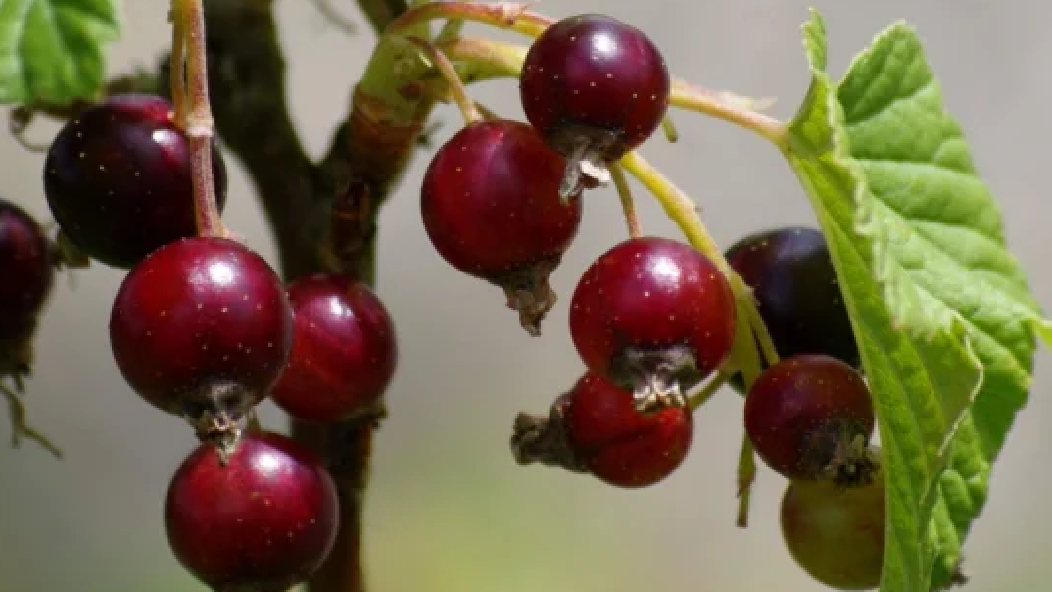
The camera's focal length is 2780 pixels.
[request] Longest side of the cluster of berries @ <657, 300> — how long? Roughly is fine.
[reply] 3 centimetres
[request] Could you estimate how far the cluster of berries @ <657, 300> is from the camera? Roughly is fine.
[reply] 16 centimetres
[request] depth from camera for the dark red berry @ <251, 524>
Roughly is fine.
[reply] 15 centimetres
